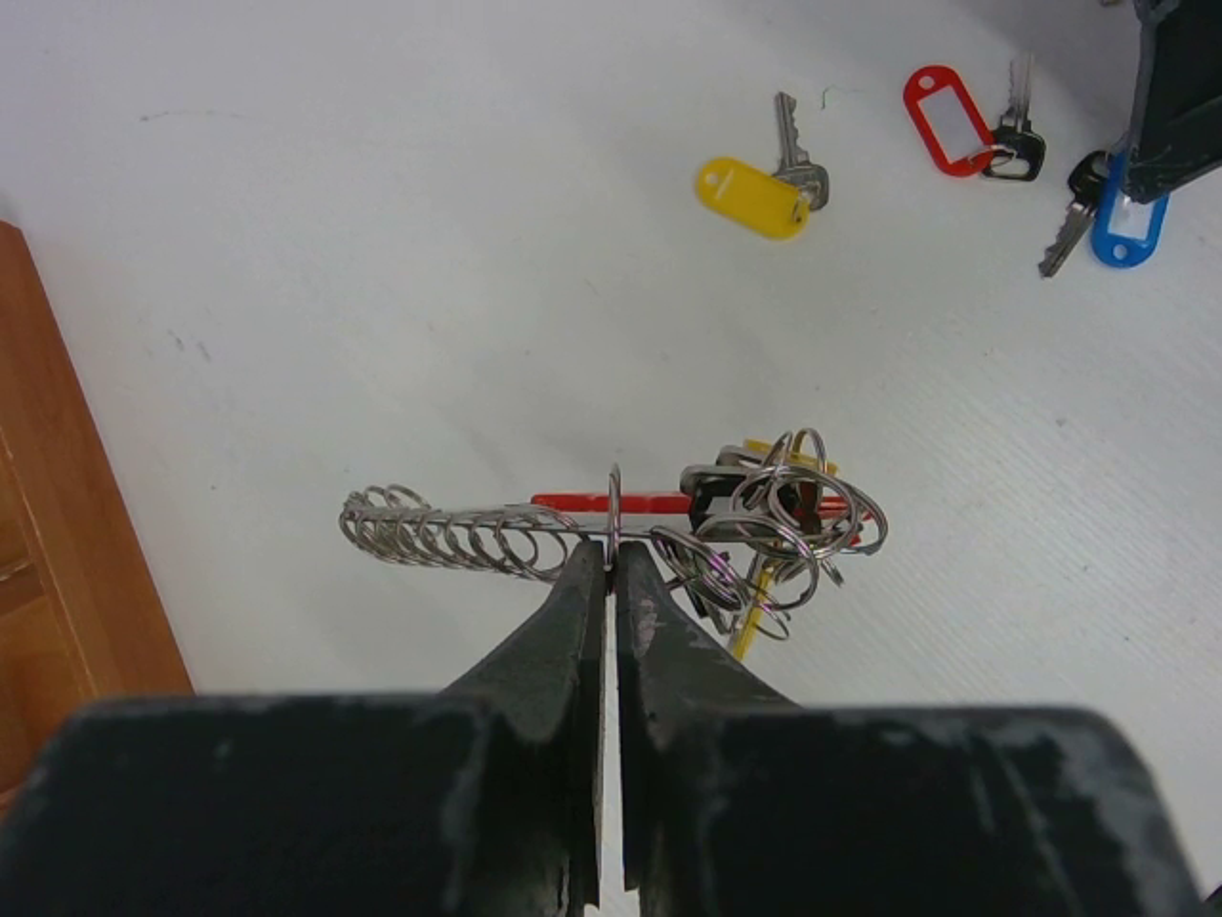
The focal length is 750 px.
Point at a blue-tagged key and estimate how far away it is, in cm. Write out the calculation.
Pixel: (1127, 230)
Endpoints: (1101, 206), (1162, 223)
Size in the image = √((1162 - 1101)² + (223 - 206)²) = 63 px
Actual size ≈ 2.2 cm
Depth = focal length · actual size / size in the image = 750 · 2.2 / 63 = 26.2 cm
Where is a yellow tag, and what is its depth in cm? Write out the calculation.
Pixel: (732, 190)
Endpoints: (702, 172), (804, 223)
Size in the image = √((804 - 702)² + (223 - 172)²) = 114 px
Actual size ≈ 4.8 cm
Depth = focal length · actual size / size in the image = 750 · 4.8 / 114 = 31.6 cm
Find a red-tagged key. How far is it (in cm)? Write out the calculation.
Pixel: (957, 134)
Endpoints: (922, 70), (976, 173)
Size in the image = √((976 - 922)² + (173 - 70)²) = 116 px
Actual size ≈ 4.8 cm
Depth = focal length · actual size / size in the image = 750 · 4.8 / 116 = 31.0 cm
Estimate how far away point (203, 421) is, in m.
0.34
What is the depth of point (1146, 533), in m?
0.27
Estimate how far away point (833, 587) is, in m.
0.29
